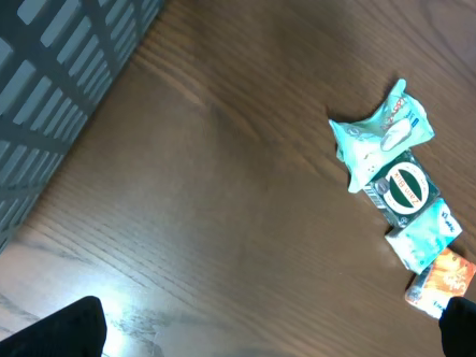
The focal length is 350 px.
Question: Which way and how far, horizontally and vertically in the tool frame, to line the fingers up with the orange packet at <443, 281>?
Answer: 191 mm to the right, 182 mm down

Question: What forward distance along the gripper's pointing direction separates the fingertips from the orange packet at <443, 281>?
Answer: Around 231 mm

